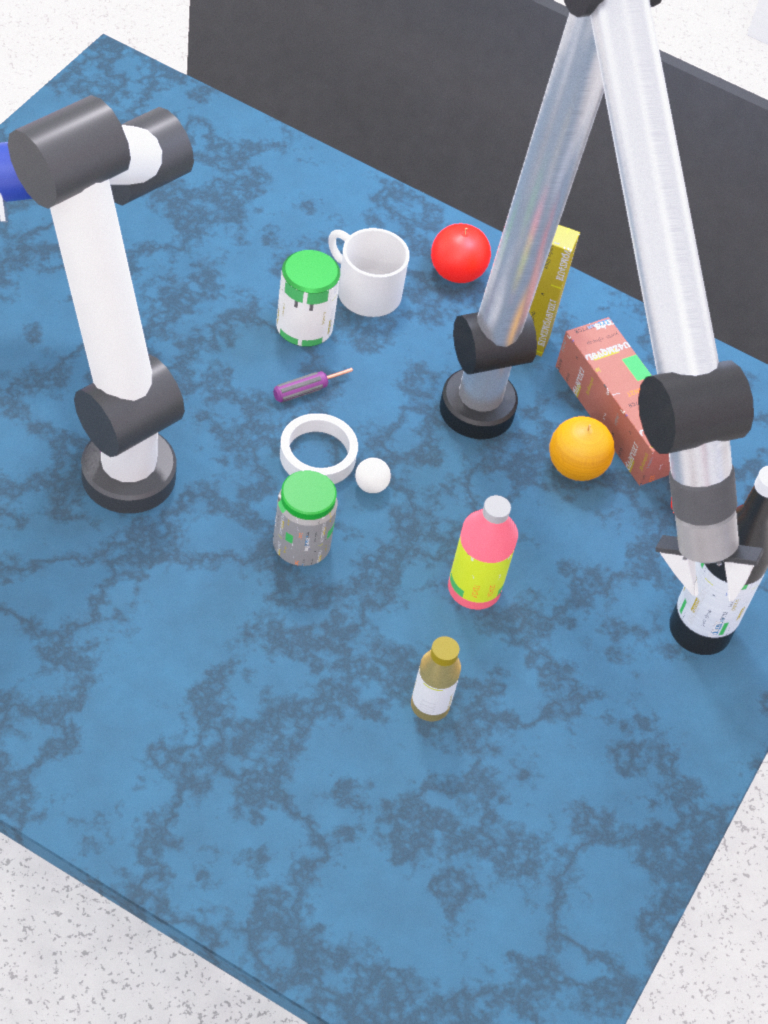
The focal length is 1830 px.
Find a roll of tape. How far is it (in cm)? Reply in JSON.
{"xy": [325, 427], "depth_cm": 228.4}
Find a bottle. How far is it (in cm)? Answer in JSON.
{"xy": [712, 607], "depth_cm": 208.5}
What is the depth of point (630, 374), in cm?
231.4
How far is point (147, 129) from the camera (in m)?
2.15
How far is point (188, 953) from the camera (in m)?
2.59
